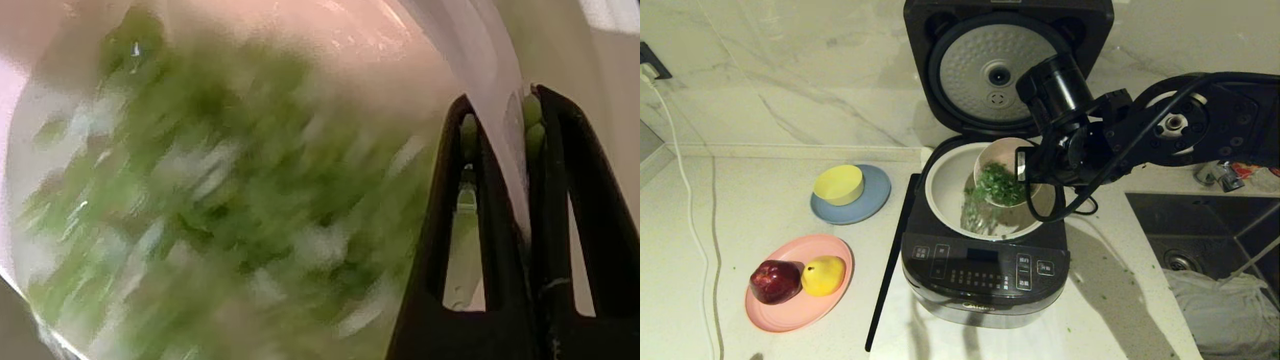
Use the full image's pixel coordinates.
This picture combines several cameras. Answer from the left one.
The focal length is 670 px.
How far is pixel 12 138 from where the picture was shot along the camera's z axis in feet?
0.612

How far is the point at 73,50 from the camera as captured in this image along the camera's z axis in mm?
182

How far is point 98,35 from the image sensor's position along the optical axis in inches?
7.04

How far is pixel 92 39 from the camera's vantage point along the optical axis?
0.180 meters
